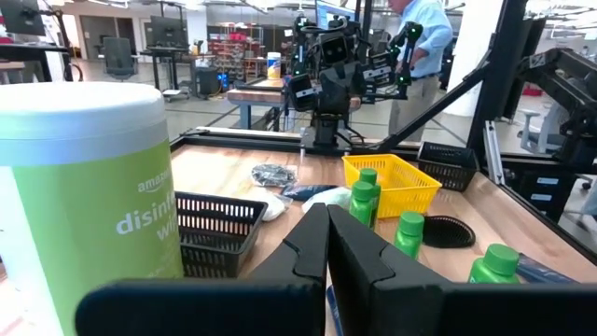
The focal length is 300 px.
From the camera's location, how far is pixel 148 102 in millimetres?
205

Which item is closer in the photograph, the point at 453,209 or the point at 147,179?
the point at 147,179

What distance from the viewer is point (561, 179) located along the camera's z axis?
780 mm

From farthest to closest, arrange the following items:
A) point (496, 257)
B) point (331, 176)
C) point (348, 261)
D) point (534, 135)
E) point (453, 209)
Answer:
point (534, 135)
point (331, 176)
point (453, 209)
point (496, 257)
point (348, 261)

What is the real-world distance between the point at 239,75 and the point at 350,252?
173.21 inches

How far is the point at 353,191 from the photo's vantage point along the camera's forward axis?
1.261 feet

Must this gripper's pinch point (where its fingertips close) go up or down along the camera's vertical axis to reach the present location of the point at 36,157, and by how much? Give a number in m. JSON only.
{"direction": "up", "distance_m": 0.027}

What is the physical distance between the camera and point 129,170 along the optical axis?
196mm

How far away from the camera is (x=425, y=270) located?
62 millimetres

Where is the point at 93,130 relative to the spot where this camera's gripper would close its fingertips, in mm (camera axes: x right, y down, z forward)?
(-134, -43, 70)

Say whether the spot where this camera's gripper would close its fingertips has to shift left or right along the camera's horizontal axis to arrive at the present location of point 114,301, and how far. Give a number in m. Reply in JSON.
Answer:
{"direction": "left", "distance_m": 0.032}

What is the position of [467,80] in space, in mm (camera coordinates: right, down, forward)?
(408, -220, 733)

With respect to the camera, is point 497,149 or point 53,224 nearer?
point 53,224

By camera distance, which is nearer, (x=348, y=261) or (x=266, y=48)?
(x=348, y=261)

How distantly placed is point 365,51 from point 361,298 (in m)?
0.563

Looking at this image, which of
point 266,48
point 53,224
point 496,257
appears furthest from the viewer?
point 266,48

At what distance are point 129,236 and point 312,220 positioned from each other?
167 millimetres

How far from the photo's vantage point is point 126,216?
20.0cm

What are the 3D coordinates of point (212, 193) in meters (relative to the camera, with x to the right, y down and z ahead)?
(-0.166, 0.043, 0.569)

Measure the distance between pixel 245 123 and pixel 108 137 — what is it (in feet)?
6.184

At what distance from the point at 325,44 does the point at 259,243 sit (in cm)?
36.7

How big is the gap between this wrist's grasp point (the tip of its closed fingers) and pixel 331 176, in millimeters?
569

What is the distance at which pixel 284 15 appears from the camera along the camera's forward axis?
393.4cm

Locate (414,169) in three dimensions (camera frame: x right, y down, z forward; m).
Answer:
(0.215, -0.003, 0.569)

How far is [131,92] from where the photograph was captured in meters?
0.213

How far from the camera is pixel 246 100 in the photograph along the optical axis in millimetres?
1920

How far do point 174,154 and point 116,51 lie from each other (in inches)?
158.23
